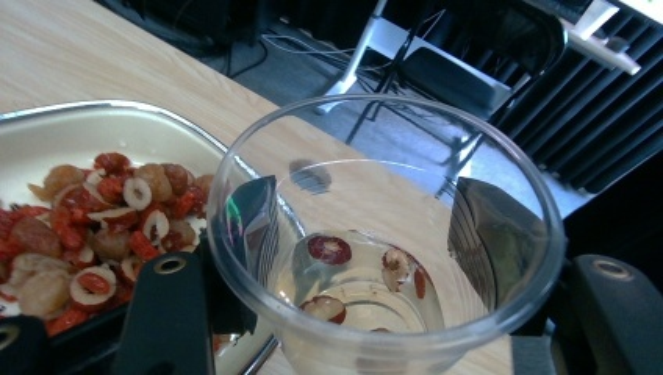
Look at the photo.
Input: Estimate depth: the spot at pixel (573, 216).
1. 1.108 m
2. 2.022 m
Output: 1.
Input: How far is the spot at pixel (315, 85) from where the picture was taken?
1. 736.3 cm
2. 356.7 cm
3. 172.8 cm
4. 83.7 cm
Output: 3.
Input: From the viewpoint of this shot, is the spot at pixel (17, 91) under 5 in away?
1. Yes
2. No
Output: 2.
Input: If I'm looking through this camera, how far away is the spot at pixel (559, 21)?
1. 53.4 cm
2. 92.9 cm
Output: 2.
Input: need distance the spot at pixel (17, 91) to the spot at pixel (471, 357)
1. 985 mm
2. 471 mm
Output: 2.
